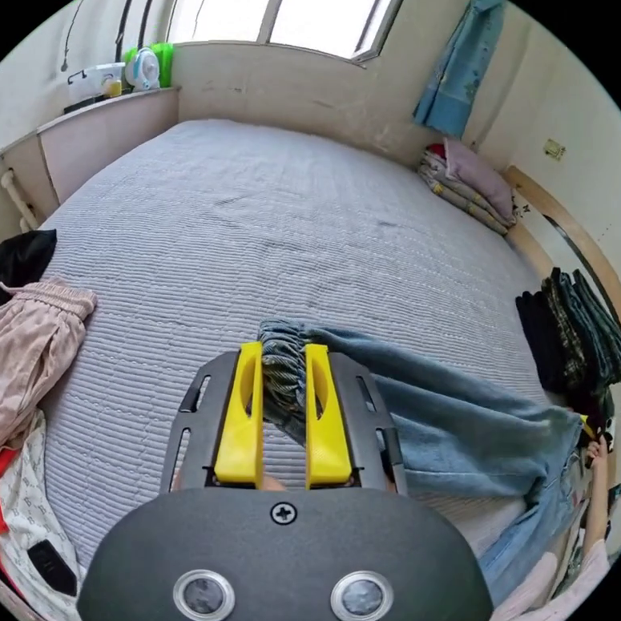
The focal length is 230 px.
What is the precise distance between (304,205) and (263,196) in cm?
14.1

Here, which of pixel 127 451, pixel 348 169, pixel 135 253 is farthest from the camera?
pixel 348 169

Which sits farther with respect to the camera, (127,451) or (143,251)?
(143,251)

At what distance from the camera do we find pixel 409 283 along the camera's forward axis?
0.623 meters

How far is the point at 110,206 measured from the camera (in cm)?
49.4

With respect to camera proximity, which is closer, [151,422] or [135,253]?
[151,422]

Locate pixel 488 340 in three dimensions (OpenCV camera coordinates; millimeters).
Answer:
(580, 77, 605)

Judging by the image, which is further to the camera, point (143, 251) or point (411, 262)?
point (411, 262)

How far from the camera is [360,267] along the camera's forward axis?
23.46 inches

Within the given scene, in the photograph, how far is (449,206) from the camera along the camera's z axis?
136.3cm

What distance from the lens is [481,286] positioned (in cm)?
79.5

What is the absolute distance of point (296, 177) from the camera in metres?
0.866

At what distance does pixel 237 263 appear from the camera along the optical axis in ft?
1.588

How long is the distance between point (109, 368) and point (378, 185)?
51.71 inches

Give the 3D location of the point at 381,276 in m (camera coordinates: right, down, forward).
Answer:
(0.190, -0.093, 0.597)

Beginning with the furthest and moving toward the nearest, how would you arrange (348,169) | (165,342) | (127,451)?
(348,169) > (165,342) > (127,451)

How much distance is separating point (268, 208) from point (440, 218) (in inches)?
38.25

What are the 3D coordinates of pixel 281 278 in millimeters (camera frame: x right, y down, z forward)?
(-62, -71, 492)

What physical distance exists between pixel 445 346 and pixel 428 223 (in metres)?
0.707

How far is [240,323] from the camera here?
39.9 cm

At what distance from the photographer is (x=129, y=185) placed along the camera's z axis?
1.893 feet

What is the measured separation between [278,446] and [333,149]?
1.697 meters

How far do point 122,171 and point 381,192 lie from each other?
116.7 cm
